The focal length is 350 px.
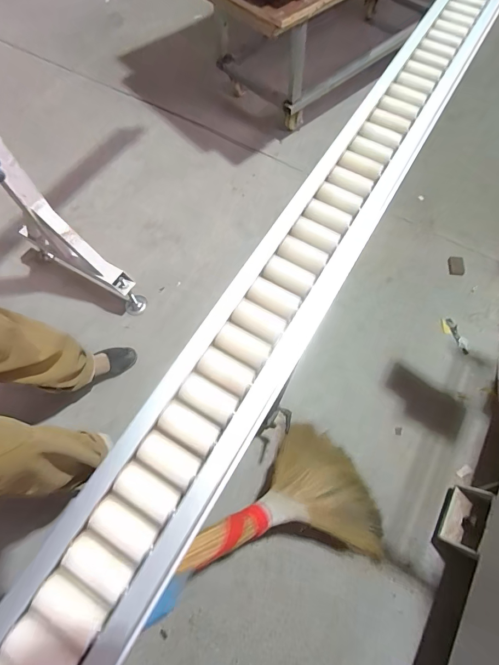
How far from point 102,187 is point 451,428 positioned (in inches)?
63.24

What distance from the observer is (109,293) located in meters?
1.311

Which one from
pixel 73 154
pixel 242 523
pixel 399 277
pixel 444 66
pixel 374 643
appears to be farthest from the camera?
pixel 73 154

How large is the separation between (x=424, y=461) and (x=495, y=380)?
1.258 ft

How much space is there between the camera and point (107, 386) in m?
1.160

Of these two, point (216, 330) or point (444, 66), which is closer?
point (216, 330)

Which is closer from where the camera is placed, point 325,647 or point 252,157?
point 325,647

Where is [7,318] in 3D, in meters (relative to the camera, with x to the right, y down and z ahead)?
(-0.525, -0.031, 0.764)

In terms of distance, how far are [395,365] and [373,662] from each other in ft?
2.578

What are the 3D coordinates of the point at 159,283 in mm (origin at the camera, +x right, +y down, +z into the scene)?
(-336, -184, 1315)

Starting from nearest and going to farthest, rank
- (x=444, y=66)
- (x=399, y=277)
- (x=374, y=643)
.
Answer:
(x=444, y=66) < (x=374, y=643) < (x=399, y=277)

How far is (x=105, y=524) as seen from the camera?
0.543 ft

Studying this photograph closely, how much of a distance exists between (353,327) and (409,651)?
0.873m

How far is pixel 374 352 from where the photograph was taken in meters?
1.199

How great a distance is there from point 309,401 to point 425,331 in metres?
0.497

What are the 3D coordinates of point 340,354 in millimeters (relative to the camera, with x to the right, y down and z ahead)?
(305, 76, 1182)

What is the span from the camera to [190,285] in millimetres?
1307

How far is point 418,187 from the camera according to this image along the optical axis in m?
1.456

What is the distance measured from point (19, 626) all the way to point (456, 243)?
1.628 meters

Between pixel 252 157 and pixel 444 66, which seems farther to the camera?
pixel 252 157

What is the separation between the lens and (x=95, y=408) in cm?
113.0

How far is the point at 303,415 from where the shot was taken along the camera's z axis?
1.089 meters

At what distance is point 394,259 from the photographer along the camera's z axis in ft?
4.408
